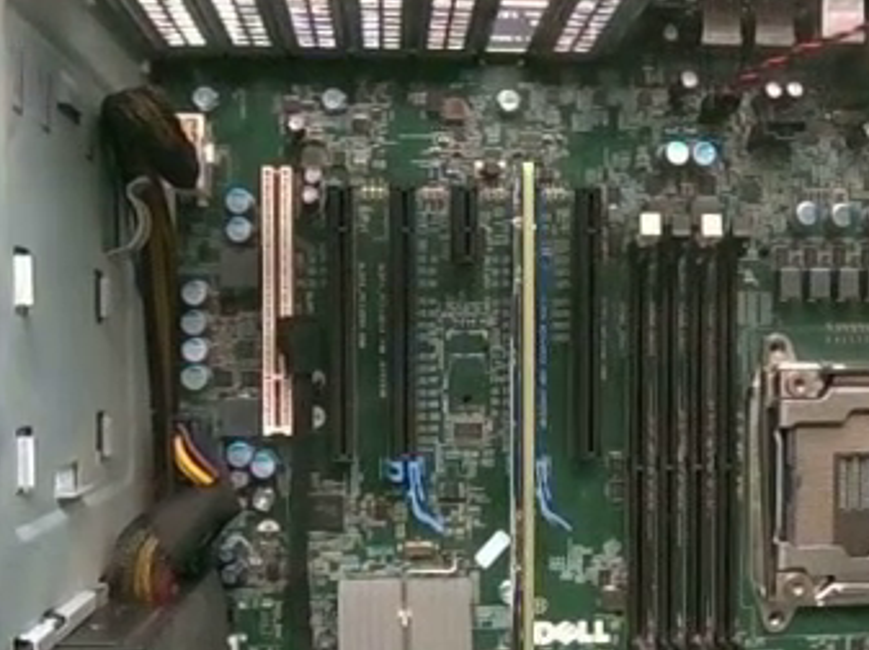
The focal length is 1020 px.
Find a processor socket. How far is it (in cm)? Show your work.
Position in the image: (857, 439)
Opposite edges: (859, 364), (859, 604)
Apparent span = 604 - 364 = 240 px
Real span ≈ 8.3 cm
Depth = focal length · real span / apparent span = 1020 · 8.3 / 240 = 35.3 cm
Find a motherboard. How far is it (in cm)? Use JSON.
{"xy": [643, 434], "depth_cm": 34.6}
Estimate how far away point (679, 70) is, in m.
0.346
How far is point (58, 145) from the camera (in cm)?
24.0
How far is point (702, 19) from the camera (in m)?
0.331
